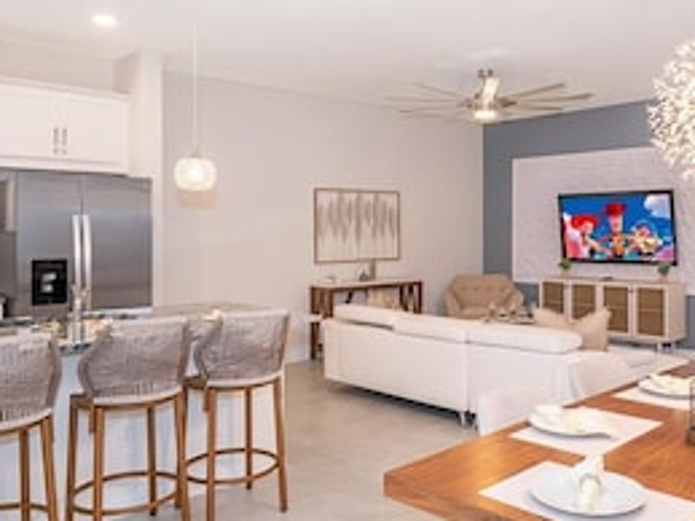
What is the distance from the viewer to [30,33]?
535 centimetres

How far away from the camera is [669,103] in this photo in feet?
9.40

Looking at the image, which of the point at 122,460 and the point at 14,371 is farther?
the point at 122,460

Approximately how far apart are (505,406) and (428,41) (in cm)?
350

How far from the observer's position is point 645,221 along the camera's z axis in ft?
24.3

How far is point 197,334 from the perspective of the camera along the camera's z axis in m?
3.64

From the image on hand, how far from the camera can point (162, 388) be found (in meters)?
3.26

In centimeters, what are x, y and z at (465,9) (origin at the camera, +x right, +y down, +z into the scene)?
(79, -165, 439)

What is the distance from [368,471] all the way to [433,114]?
5.06 meters

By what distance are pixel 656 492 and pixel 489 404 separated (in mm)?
829

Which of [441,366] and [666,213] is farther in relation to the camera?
[666,213]

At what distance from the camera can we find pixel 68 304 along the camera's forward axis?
533 cm

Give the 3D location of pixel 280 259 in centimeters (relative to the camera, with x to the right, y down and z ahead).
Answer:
(-62, -4, 719)

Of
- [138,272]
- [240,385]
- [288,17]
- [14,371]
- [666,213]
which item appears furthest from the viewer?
[666,213]

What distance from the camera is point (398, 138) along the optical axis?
8.16 m

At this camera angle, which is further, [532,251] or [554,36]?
[532,251]

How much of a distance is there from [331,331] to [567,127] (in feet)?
13.8

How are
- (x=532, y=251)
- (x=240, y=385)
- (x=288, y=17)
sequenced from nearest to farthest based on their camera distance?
(x=240, y=385) < (x=288, y=17) < (x=532, y=251)

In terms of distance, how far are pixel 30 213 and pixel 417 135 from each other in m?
4.59

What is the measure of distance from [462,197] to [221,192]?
3.51 metres

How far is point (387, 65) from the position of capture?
5.99 metres

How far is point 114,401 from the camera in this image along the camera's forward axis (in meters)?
3.14

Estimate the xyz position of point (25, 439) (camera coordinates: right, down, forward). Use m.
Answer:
(-1.31, 0.73, 3.12)
